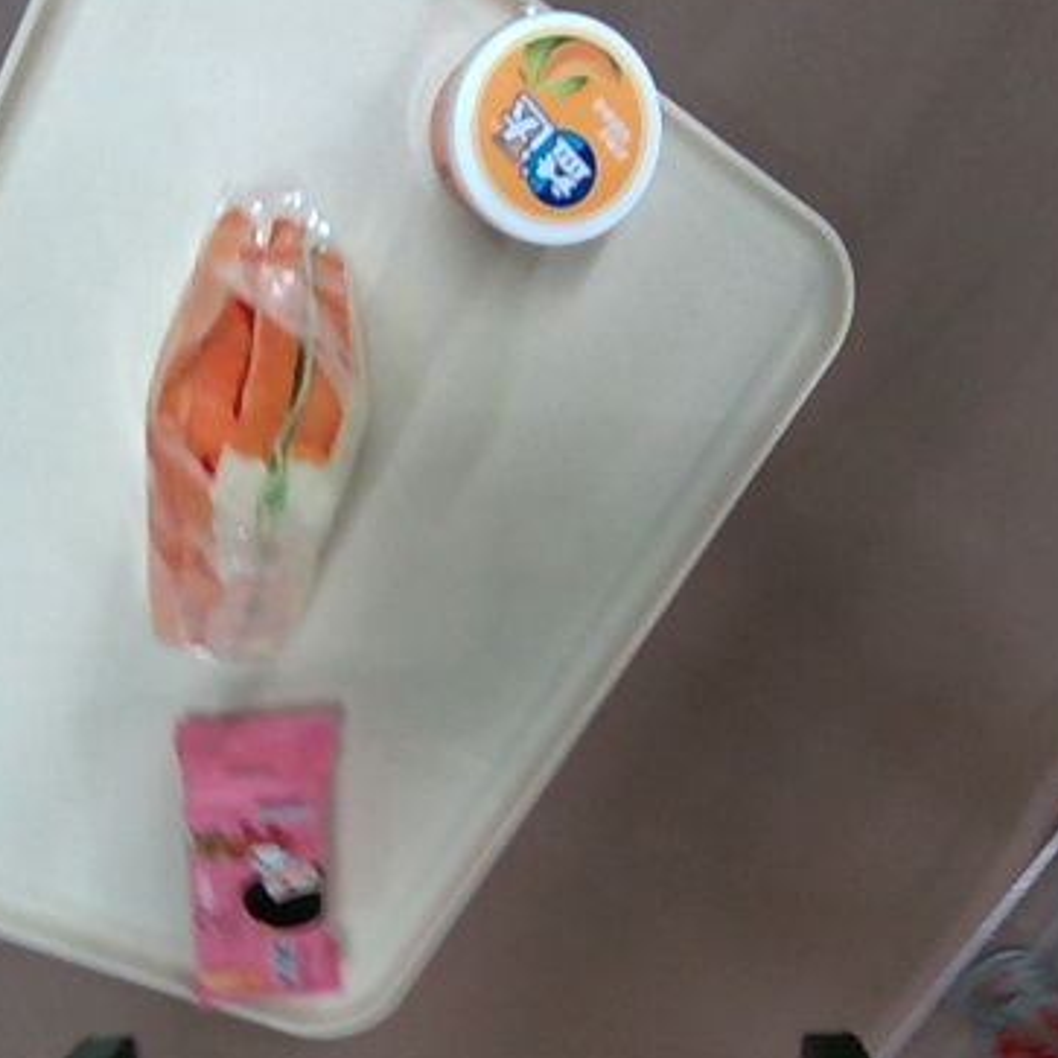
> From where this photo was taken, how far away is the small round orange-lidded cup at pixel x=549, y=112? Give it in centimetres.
27.9 cm.
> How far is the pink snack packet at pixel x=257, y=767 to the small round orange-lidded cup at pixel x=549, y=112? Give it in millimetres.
238 mm.
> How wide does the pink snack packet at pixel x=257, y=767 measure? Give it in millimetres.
49 mm.
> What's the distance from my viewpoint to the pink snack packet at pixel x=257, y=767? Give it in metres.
0.402 m.
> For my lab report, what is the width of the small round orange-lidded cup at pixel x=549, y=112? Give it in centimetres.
5.6 cm.
